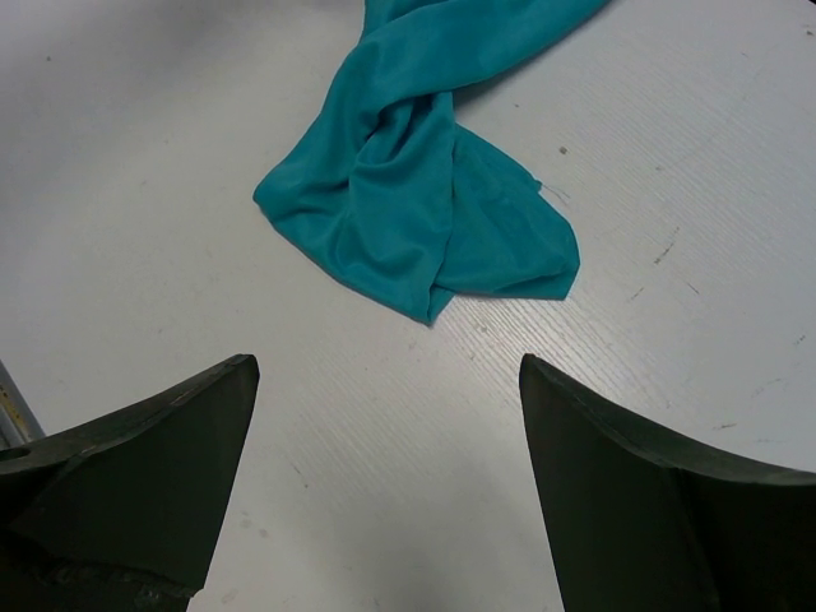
What is the forward (approach-axis) distance from the jaw tips to the teal soft fabric t-shirt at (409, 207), in inches? Answer: 9.0in
Where is the teal soft fabric t-shirt left-right relative to the gripper fingers, and how far, in inches? Answer: right 0.2in
